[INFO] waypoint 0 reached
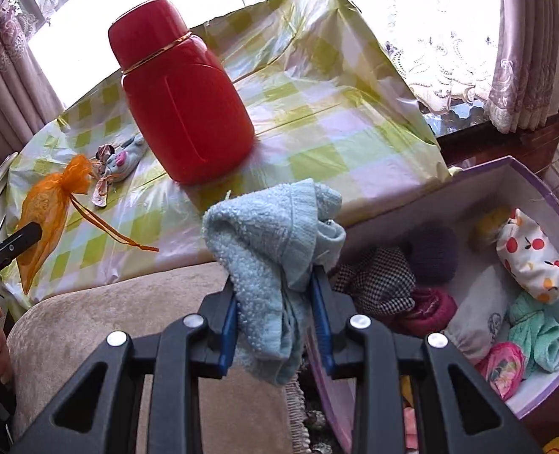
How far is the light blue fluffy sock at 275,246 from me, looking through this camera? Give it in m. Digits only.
0.104

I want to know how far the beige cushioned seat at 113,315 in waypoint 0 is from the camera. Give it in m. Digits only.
0.172

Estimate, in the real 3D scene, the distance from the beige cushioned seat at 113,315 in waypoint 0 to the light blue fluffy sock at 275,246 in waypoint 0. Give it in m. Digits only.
0.162

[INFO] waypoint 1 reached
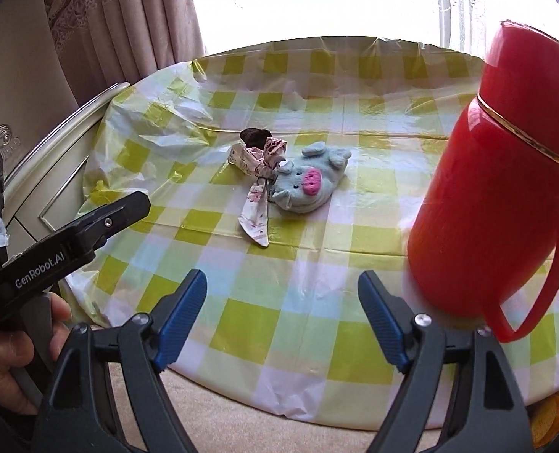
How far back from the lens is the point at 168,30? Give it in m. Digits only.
0.374

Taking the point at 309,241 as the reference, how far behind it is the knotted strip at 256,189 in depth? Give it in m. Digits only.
0.046

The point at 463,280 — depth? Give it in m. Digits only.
0.131

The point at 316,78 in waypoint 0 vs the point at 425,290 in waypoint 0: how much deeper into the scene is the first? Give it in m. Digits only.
0.148

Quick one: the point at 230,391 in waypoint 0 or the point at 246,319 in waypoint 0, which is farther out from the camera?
point at 230,391 in waypoint 0

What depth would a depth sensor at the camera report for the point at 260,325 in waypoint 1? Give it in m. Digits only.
0.206

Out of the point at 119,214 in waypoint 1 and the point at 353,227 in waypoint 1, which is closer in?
point at 119,214 in waypoint 1

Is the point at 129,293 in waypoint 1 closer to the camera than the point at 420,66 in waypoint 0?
yes

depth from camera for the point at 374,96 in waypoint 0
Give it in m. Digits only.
0.306

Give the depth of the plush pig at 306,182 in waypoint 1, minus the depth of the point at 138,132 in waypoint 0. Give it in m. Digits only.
-0.273

